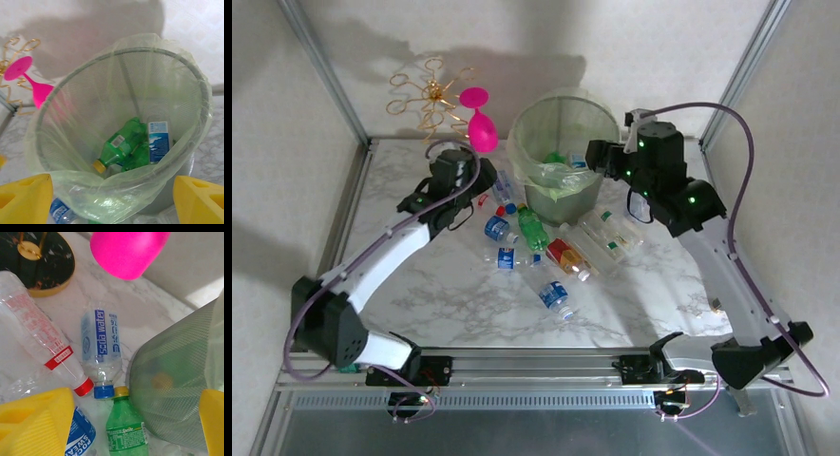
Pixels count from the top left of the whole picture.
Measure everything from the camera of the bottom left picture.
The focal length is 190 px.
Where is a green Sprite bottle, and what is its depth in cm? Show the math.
Pixel: (126, 427)
Endpoints: (106, 425), (141, 420)
Size in the image = √((141 − 106)² + (425 − 420)²) = 35 px
Physical size ≈ 5.5 cm
Depth = focal length × physical size ÷ size in the image = 190 × 5.5 ÷ 35 = 29.9 cm
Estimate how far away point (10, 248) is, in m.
0.301
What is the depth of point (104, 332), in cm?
30.5
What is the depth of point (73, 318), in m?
0.345
